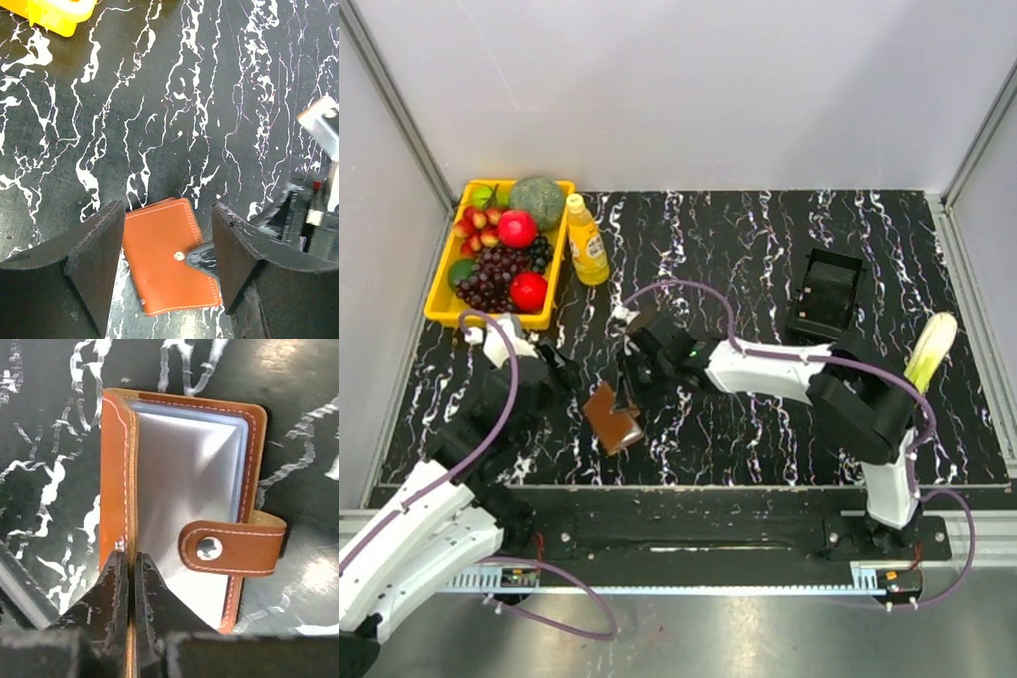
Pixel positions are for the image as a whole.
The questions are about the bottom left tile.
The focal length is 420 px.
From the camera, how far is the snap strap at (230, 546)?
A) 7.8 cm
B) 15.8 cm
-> B
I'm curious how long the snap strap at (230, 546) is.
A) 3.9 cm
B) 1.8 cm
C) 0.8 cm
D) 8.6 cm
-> A
